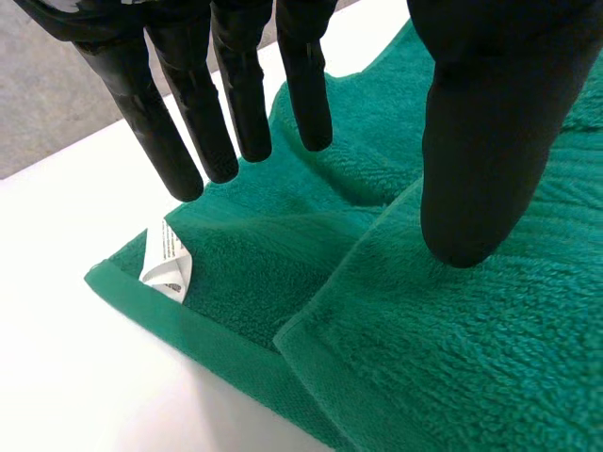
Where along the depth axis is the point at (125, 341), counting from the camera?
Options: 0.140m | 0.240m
0.240m
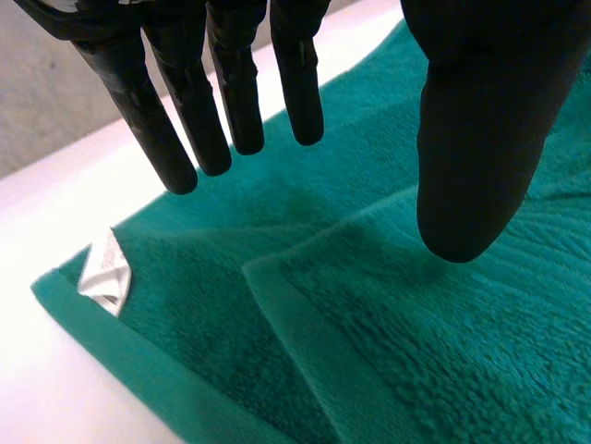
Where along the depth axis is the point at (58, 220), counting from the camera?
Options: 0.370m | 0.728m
0.370m
